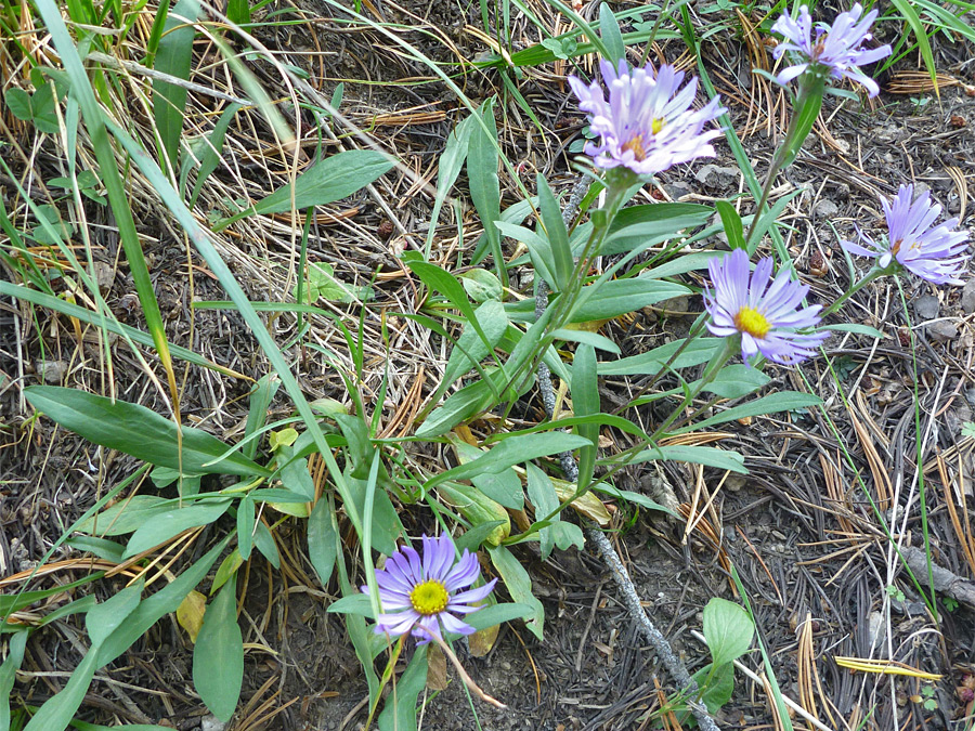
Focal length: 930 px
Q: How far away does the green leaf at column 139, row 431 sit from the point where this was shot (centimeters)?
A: Around 29.8 cm.
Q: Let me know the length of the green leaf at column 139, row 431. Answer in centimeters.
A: 8.3 cm.
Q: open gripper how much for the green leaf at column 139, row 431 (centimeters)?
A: About 1.6 cm, judging by the image.
